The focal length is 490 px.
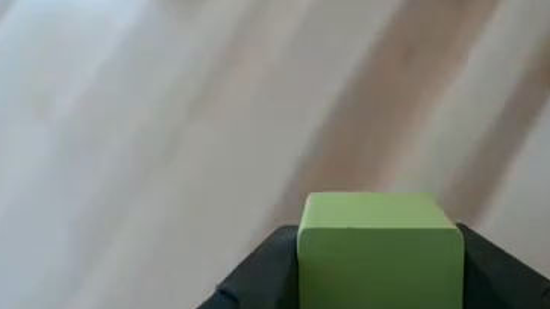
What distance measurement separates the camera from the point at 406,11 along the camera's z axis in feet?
0.83

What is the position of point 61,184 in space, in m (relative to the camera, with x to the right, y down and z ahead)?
(-0.118, 0.017, 0.287)

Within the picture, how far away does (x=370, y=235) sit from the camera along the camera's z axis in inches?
3.39

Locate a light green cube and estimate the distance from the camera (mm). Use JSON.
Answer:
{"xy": [379, 285], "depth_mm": 86}

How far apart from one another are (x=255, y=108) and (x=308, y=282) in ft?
0.59

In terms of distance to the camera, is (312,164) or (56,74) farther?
(56,74)

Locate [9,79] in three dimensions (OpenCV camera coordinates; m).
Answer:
(-0.162, -0.046, 0.319)

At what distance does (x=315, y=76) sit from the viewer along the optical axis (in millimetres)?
257

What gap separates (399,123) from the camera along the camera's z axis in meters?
0.24

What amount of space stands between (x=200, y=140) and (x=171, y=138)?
1.7cm

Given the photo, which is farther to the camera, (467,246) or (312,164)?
(312,164)

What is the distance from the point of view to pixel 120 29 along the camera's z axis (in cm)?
30.4

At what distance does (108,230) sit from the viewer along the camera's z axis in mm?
270

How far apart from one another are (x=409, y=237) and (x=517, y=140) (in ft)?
0.53

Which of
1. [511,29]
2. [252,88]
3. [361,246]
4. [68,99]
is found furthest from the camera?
[68,99]

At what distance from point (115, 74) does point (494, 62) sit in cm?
20.9

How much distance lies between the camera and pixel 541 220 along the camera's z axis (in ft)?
0.67

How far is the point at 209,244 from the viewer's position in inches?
9.85
